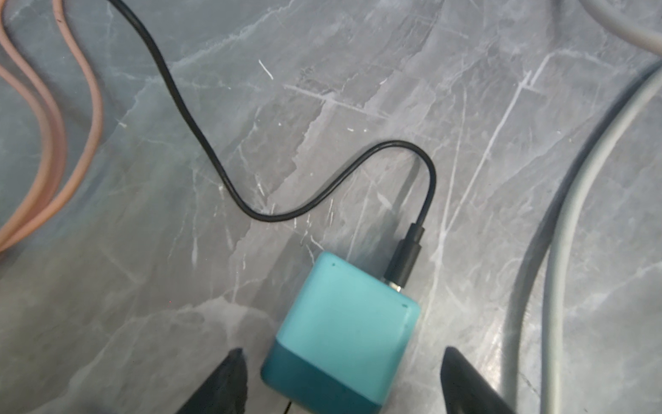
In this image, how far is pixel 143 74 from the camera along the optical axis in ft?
0.47

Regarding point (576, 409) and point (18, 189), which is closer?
point (576, 409)

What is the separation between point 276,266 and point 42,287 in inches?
3.89

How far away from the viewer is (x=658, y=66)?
0.13 metres

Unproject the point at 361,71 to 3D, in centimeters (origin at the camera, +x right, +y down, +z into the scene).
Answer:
(1.5, -6.2, 13.7)

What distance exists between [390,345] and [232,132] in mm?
108

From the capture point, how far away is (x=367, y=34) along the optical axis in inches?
5.52

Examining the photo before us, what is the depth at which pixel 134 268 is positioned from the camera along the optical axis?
0.420 ft

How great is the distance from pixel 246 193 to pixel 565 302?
0.15 meters

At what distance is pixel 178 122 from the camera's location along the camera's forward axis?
137mm

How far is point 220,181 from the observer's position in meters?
0.13

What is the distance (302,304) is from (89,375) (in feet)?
0.32

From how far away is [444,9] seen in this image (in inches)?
5.54

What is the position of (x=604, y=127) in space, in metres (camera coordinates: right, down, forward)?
(0.131, -0.035, 0.128)

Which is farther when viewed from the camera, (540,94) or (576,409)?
(540,94)

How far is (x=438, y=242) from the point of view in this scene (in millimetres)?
123

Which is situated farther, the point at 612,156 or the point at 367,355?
the point at 612,156

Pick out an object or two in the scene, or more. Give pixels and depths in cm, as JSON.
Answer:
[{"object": "teal plug", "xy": [345, 313], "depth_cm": 9.6}]
